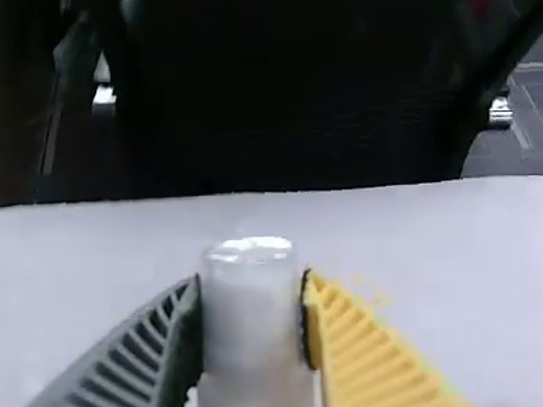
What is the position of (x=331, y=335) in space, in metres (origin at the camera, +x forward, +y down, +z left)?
(0.113, 0.024, -0.011)

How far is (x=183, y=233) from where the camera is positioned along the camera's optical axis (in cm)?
47.7

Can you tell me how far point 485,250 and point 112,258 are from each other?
28.6 cm

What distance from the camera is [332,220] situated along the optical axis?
49.6cm

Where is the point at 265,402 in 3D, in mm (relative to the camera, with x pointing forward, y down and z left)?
(128, 40, 1)

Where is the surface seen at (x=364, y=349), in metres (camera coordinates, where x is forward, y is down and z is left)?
(0.108, 0.025, -0.016)

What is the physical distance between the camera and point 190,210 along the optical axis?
491 millimetres

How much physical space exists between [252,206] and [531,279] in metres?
0.218

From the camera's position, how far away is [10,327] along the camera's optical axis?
1.383 ft

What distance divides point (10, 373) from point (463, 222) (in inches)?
13.76

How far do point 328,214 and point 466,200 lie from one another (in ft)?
0.386

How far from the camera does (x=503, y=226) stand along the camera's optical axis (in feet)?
1.654

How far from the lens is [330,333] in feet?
0.374

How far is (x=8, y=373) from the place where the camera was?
0.403 metres

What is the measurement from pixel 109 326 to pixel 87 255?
6.1 centimetres

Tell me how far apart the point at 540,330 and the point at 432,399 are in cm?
39.7

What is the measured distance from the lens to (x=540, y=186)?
1.745 ft

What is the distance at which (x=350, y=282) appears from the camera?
463 mm
